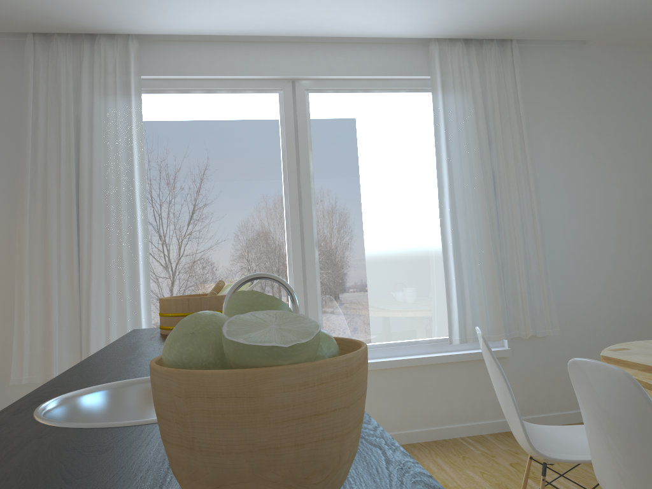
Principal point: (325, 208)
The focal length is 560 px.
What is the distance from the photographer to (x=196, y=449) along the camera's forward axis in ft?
1.48

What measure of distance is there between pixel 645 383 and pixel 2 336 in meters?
3.30

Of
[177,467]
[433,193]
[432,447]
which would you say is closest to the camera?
[177,467]

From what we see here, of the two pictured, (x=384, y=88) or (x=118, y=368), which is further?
(x=384, y=88)

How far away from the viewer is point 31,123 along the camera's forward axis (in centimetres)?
341

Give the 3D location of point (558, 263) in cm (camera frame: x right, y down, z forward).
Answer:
(164, 39, 399)

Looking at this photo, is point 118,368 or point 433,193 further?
point 433,193

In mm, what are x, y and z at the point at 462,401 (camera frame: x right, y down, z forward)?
(911, 1284, 3758)

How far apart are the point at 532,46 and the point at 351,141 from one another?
1.54 metres

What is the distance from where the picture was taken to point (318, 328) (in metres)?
0.48

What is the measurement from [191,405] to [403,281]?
3.50 m

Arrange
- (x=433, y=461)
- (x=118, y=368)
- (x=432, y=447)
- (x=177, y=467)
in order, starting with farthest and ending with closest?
(x=432, y=447) → (x=433, y=461) → (x=118, y=368) → (x=177, y=467)

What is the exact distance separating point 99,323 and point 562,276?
122 inches

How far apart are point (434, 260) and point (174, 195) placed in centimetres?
182

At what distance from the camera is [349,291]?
380 centimetres

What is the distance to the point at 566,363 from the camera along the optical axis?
3.92 meters

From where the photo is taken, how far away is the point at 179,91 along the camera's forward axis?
12.3 feet

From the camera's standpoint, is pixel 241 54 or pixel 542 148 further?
pixel 542 148

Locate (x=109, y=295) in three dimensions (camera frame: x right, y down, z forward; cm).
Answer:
(-128, 51, 334)

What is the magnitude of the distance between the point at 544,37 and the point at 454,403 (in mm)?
2629

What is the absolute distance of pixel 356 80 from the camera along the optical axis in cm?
394

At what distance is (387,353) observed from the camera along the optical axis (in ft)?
12.3

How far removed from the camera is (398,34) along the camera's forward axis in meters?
3.81
